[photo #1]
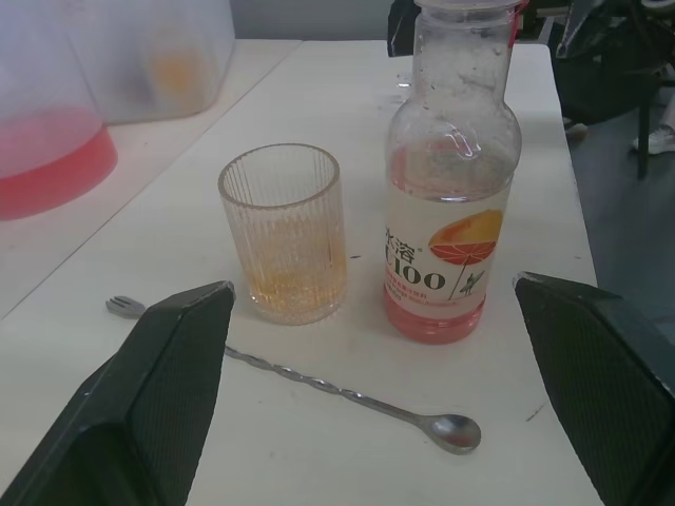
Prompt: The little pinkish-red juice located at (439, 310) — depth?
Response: ~9.3 inches.

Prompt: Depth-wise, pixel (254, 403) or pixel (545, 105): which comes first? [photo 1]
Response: Pixel (254, 403).

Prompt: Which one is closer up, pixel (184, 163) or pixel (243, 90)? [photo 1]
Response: Pixel (184, 163).

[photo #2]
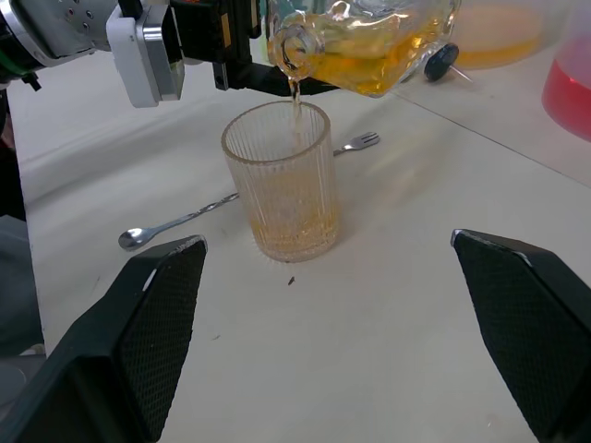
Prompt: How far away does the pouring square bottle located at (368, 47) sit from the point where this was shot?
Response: ~8.0 inches.

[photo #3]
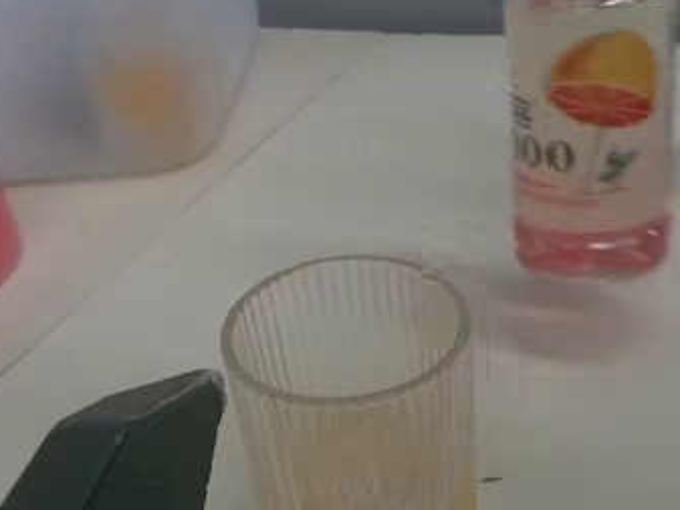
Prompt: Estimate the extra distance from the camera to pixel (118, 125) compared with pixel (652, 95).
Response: ~8.7 inches.

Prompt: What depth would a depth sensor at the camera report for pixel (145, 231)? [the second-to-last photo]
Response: ~12.1 inches.

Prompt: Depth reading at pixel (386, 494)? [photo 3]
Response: ~8.0 inches.

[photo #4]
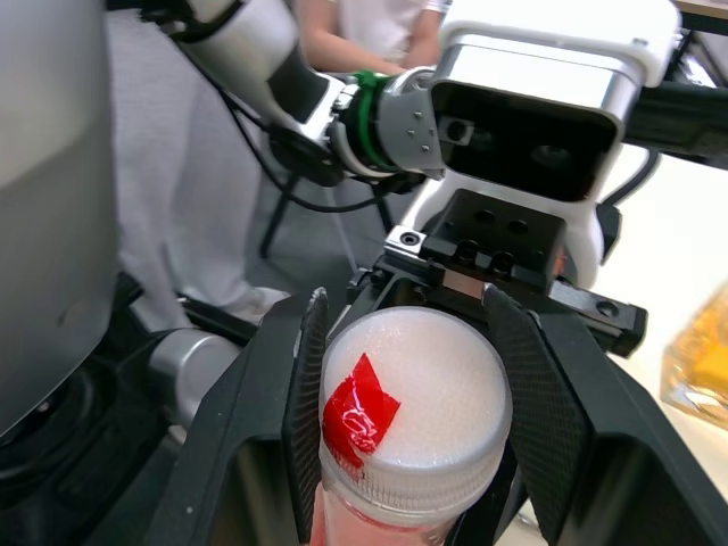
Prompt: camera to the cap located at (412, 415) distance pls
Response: ~3.1 inches.

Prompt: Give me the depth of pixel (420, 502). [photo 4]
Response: ~3.1 inches.

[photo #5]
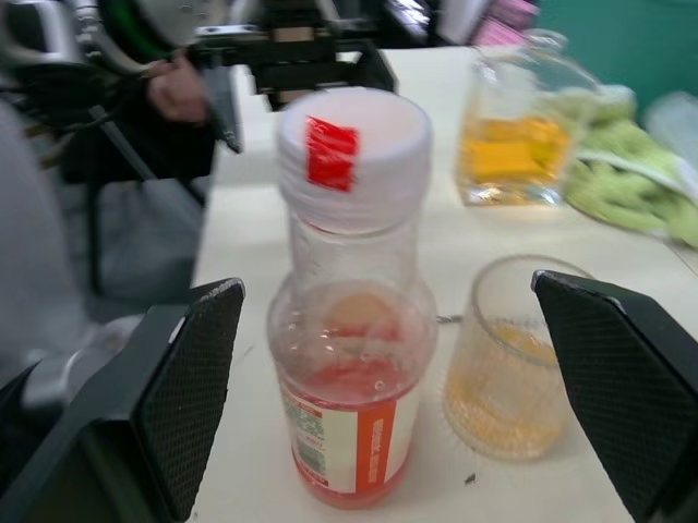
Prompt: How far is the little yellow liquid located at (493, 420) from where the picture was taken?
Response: ~8.4 inches.

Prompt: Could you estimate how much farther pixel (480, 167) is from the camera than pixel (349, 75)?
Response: ~4.2 inches.

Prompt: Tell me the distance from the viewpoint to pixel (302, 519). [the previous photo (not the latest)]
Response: ~2.7 inches.

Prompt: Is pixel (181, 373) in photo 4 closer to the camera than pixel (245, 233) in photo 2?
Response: No.

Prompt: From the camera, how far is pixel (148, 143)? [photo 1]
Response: ~18.8 inches.

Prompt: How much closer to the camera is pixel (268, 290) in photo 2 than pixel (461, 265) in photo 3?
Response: 5.9 inches.

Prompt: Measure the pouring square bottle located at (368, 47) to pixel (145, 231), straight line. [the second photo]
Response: ~8.9 inches.

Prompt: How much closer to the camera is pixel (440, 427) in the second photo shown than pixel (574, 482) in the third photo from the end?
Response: 3.7 inches.

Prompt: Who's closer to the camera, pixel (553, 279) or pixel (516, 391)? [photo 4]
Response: Pixel (516, 391).

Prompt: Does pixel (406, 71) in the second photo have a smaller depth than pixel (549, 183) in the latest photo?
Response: Yes.

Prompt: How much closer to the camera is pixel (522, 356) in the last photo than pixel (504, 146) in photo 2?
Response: 5.7 inches.

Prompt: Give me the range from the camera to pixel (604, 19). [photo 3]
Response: ~10.7 inches.

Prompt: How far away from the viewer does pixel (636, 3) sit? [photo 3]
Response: ~10.6 inches.

